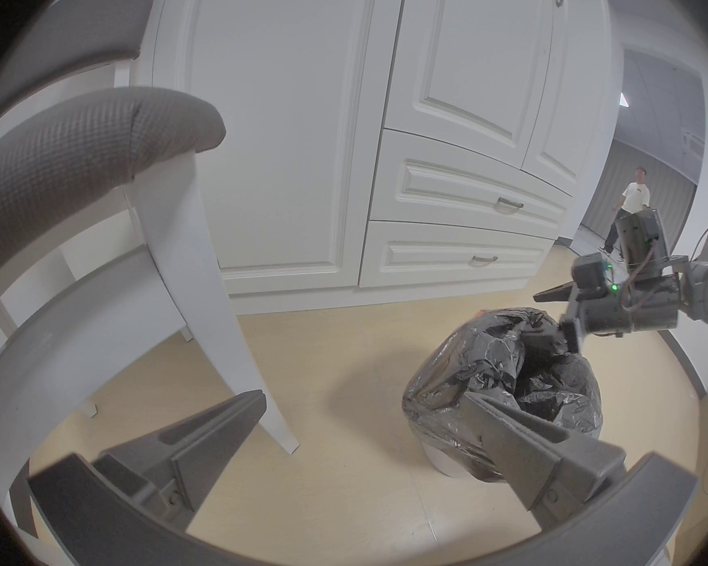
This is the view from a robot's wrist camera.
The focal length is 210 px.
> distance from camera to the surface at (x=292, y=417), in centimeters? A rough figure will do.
Around 35 cm
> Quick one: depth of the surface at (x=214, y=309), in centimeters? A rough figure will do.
Around 9 cm
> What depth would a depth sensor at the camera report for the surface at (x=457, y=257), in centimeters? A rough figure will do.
Around 56 cm
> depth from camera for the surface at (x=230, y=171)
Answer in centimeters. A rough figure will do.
Around 31 cm
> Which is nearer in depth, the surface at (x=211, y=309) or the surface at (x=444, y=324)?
The surface at (x=211, y=309)
